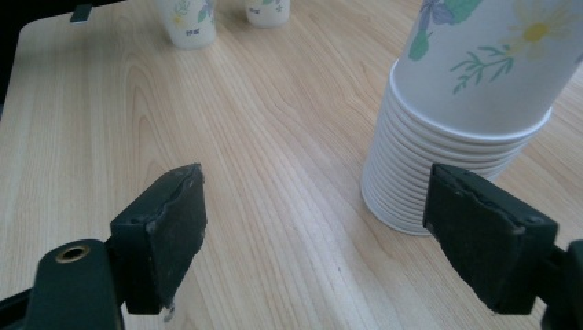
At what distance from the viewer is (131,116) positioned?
0.916ft

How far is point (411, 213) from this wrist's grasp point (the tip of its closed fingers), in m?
0.097

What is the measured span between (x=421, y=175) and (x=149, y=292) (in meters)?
0.135

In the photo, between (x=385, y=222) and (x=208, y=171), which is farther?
(x=208, y=171)

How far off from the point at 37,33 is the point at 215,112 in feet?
0.978

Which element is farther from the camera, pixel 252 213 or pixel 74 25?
pixel 74 25

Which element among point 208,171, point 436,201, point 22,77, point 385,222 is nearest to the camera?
point 436,201

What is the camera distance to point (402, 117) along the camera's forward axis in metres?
0.140

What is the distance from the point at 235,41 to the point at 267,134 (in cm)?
15.5

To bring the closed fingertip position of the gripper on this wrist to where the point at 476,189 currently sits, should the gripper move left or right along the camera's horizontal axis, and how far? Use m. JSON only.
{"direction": "right", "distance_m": 0.039}

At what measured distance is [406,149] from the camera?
0.486ft

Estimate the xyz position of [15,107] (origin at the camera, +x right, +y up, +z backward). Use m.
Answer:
(-0.273, 0.056, -0.294)

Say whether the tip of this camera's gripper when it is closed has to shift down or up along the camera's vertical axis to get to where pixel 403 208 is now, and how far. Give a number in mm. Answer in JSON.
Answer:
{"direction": "down", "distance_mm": 20}

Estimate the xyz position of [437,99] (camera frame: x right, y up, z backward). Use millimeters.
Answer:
(60, 27, -122)

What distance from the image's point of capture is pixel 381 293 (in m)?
0.178

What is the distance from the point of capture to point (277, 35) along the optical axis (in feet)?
1.169

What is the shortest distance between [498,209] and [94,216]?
243 mm

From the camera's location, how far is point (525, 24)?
9.4cm

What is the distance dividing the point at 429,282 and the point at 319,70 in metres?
0.220

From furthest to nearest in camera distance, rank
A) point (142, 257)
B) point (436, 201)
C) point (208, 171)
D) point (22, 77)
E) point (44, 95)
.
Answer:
point (22, 77)
point (44, 95)
point (208, 171)
point (436, 201)
point (142, 257)

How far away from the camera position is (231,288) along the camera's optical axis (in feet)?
0.598

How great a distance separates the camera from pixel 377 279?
0.182 metres

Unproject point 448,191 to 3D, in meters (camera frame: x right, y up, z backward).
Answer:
(0.045, -0.008, -0.084)

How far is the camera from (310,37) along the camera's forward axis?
350 mm

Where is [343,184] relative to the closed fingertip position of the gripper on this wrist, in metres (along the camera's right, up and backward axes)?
(0.030, -0.009, -0.113)

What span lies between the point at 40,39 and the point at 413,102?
456mm

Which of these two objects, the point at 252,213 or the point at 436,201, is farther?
the point at 252,213
